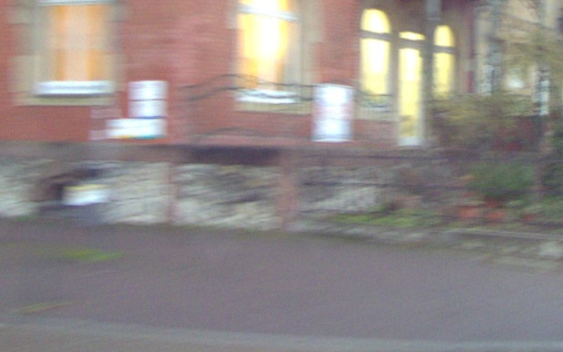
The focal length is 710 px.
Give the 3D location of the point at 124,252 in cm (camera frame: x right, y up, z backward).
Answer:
(-196, -92, -903)

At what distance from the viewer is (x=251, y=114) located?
1283 centimetres

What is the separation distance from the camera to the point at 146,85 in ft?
39.4

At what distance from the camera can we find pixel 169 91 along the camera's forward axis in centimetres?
1186

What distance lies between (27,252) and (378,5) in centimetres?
970

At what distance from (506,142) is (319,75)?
4.48 meters

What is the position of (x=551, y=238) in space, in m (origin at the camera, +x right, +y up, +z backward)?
(3.64, -0.81, -9.43)

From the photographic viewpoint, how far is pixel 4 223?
1176 cm

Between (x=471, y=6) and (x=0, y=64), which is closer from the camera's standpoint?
(x=0, y=64)

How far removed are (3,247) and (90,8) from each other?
17.4 feet

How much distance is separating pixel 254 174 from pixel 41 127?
4.08 m

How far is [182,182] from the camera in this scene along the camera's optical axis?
38.7 ft

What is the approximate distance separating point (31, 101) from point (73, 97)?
85 cm

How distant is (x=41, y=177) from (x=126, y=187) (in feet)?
5.27

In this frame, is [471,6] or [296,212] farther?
[471,6]

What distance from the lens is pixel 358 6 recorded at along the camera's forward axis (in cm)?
1495

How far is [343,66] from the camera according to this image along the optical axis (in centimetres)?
1441

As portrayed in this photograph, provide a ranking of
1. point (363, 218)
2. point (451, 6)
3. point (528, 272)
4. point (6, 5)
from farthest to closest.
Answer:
point (451, 6)
point (6, 5)
point (363, 218)
point (528, 272)

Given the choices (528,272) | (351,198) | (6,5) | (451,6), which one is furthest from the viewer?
(451,6)

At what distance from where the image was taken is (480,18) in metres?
18.0

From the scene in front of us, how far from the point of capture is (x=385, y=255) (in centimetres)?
919

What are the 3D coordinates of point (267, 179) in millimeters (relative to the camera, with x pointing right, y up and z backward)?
(-212, -48, -11183)
